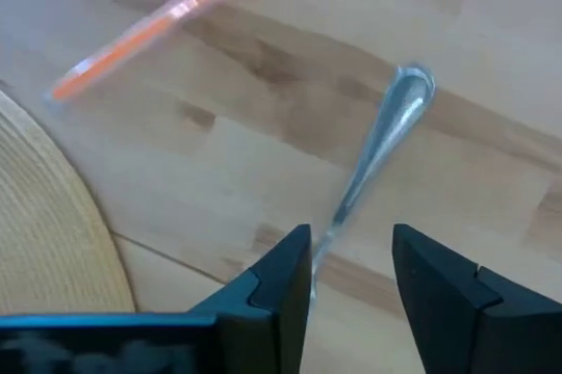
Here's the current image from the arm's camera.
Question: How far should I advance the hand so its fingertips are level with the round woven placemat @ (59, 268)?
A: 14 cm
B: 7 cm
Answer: B: 7 cm

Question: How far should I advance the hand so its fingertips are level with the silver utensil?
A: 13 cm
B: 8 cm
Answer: B: 8 cm

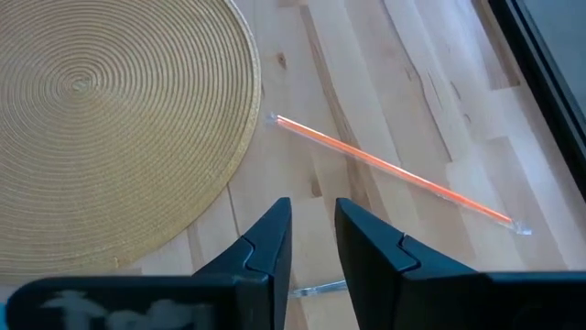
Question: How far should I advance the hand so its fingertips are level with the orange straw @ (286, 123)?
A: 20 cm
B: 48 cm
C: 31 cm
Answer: A: 20 cm

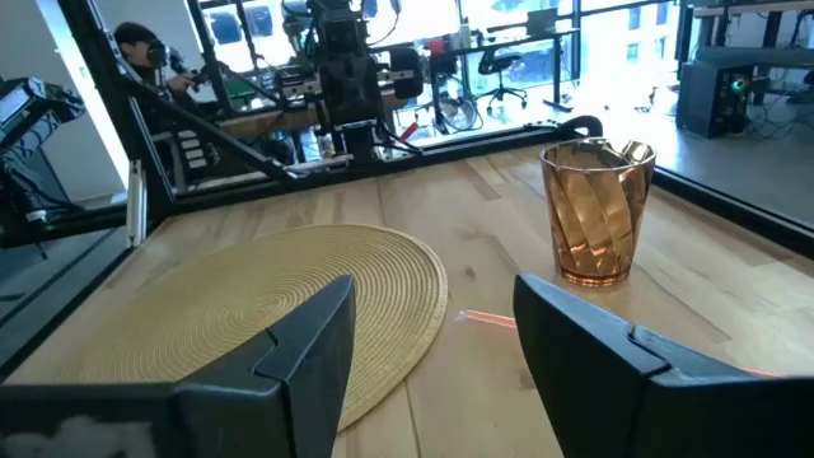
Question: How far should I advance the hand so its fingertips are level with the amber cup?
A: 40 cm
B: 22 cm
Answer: B: 22 cm

